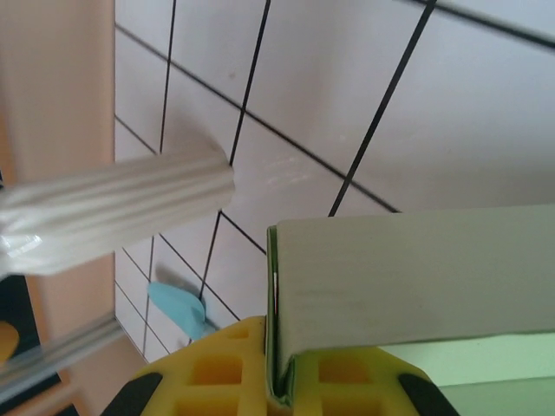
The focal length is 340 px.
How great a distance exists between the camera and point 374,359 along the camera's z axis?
0.222 ft

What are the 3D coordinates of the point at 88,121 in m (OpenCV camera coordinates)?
(-0.233, -0.110, 0.422)

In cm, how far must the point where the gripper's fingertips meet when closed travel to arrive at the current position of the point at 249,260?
21.7

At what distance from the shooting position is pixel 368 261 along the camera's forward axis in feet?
0.232

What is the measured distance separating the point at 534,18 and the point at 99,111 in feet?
1.413

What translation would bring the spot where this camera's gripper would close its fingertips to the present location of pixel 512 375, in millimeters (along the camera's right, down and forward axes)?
(102, 39, 55)

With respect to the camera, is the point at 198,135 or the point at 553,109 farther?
the point at 198,135

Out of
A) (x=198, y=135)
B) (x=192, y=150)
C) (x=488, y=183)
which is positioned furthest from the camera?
(x=198, y=135)

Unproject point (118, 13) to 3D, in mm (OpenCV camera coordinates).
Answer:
(-156, -194, 335)

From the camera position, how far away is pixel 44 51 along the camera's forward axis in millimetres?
349

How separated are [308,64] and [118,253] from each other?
0.441 metres

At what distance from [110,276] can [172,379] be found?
61.2cm

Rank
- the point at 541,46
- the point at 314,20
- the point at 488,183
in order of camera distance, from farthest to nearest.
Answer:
the point at 314,20, the point at 488,183, the point at 541,46

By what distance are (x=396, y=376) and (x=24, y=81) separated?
1.437ft

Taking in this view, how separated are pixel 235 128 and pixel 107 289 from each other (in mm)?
495

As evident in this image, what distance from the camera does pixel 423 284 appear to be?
0.066 m

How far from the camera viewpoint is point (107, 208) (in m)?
0.212

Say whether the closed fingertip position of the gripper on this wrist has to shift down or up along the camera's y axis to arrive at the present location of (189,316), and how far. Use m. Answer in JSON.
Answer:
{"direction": "down", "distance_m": 0.090}

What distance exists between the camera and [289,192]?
0.252m

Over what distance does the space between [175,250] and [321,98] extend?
0.856 ft

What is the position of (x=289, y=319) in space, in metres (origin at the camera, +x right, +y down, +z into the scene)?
(0.002, 0.019, 0.061)

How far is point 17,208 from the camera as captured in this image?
0.608 feet

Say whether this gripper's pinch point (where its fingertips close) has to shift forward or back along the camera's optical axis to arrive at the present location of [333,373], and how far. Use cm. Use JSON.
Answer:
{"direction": "back", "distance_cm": 2.4}

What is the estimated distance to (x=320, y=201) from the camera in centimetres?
23.5

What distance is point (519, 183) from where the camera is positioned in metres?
0.155

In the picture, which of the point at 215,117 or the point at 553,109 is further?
the point at 215,117

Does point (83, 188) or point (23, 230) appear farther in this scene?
point (83, 188)
